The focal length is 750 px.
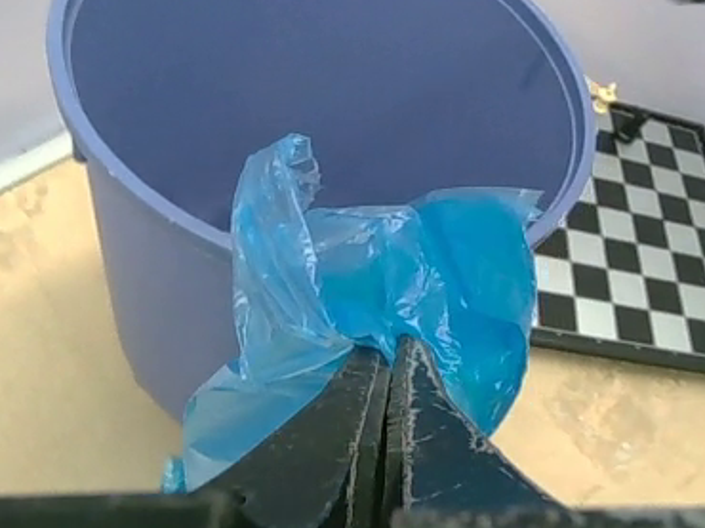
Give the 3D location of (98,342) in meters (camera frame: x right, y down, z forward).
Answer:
(-0.172, 0.052, 0.530)

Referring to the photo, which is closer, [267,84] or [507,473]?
[507,473]

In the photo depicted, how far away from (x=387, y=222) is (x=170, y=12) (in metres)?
0.291

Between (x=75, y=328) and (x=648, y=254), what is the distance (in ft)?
1.580

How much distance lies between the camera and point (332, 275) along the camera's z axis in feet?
0.467

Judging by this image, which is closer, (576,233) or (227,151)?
(227,151)

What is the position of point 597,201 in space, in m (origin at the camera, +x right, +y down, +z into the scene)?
(0.232, -0.059, 0.683)

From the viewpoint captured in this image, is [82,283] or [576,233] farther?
[576,233]

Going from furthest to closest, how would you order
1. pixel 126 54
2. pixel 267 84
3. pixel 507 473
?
pixel 267 84, pixel 126 54, pixel 507 473

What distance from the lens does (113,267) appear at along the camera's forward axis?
1.203 feet

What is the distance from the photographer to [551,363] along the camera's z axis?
1.956 ft

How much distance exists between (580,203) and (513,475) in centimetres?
63.2

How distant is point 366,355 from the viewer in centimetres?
13.1

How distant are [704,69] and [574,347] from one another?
0.380 metres

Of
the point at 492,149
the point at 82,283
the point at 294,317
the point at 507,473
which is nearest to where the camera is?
the point at 507,473

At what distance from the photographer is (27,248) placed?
0.558m

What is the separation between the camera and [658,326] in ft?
2.018

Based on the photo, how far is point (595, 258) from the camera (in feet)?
2.109

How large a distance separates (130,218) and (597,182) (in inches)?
20.50

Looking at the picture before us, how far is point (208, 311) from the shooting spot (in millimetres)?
320

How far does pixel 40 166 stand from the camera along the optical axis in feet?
1.966

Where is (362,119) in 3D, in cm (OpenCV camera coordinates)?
(0.7, -9.5, 48.8)

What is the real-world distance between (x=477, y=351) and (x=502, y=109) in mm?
292
